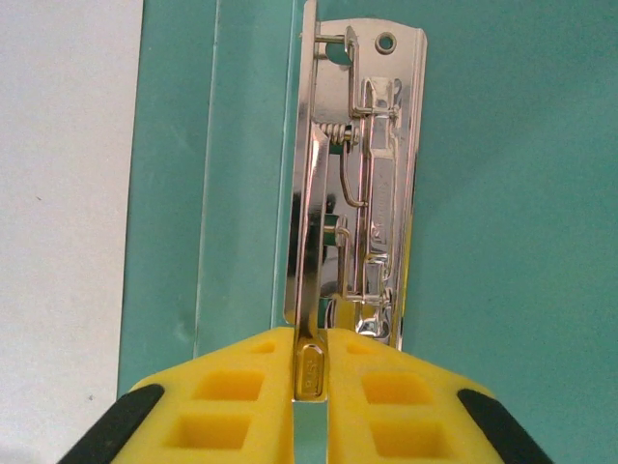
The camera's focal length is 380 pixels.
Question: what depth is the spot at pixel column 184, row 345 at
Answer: 100 mm.

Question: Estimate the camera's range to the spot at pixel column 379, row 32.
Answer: 102 mm.

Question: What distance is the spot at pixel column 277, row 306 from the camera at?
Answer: 102 mm.

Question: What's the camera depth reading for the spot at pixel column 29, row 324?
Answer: 97 mm.

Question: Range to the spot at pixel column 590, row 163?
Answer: 108 mm.

